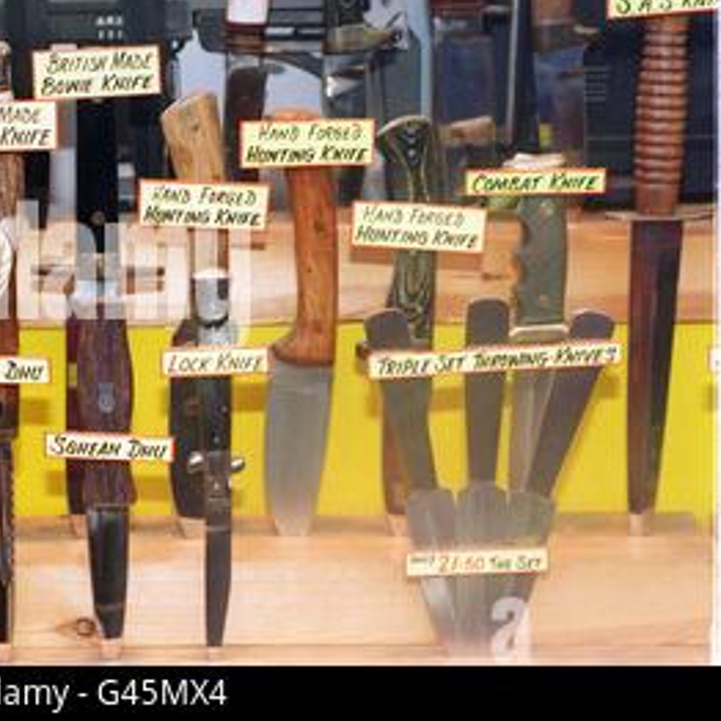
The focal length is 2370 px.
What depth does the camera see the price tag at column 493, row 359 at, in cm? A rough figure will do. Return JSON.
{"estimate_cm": 116}

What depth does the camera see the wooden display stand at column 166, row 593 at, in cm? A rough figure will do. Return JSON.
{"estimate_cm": 120}

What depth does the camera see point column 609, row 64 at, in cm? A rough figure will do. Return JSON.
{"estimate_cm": 123}

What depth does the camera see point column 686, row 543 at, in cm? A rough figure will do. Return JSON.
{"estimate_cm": 122}

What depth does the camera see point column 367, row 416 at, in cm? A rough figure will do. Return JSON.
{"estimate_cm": 124}

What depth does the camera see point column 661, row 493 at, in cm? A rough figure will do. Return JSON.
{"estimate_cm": 124}

